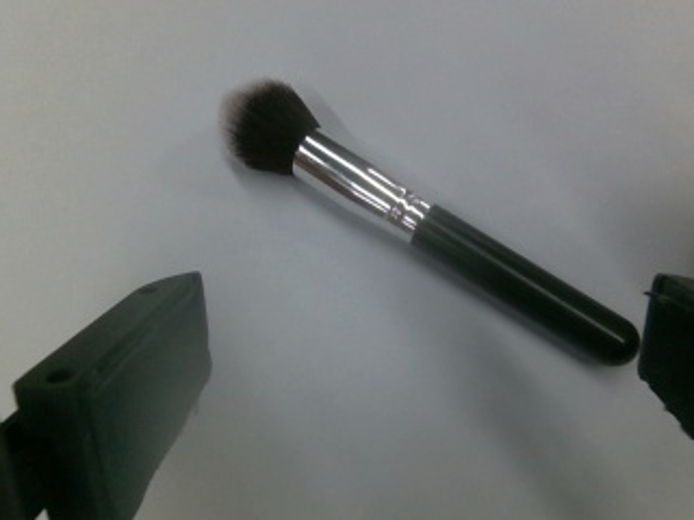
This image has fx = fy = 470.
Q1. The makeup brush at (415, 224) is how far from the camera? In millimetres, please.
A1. From where the picture was taken, the makeup brush at (415, 224) is about 157 mm away.

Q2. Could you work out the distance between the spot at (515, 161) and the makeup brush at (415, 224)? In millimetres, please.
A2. Straight-line distance, the spot at (515, 161) to the makeup brush at (415, 224): 51 mm.

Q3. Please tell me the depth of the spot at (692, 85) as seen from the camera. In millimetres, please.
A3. The spot at (692, 85) has a depth from the camera of 172 mm.

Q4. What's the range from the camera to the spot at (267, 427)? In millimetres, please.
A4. The depth of the spot at (267, 427) is 160 mm.

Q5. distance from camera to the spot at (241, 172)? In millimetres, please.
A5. The camera sees the spot at (241, 172) at a depth of 189 mm.

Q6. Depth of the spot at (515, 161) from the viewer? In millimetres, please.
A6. As far as I can tell, the spot at (515, 161) is 173 mm from the camera.

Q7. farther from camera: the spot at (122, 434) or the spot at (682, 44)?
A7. Checking the spot at (122, 434) against the spot at (682, 44), the farther from the camera turns out to be the spot at (682, 44).

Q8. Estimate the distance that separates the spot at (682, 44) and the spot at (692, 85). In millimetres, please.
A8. Measured in 3D, the distance from the spot at (682, 44) to the spot at (692, 85) is 19 mm.

